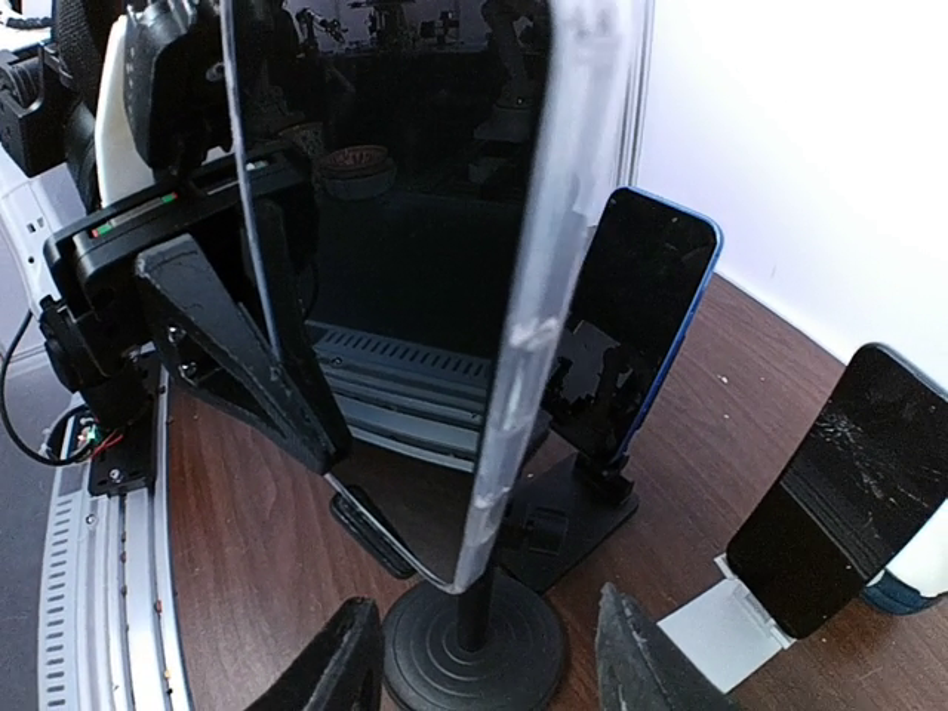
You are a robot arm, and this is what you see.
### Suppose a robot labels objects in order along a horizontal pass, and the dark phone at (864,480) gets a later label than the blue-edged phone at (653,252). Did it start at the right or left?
left

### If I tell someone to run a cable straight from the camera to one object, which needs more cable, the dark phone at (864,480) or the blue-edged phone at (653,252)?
the blue-edged phone

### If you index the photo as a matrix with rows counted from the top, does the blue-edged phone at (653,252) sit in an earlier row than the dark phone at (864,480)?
yes

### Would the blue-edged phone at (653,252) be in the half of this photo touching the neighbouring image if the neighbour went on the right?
yes

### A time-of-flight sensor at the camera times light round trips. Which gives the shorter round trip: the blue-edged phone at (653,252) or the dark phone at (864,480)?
the dark phone

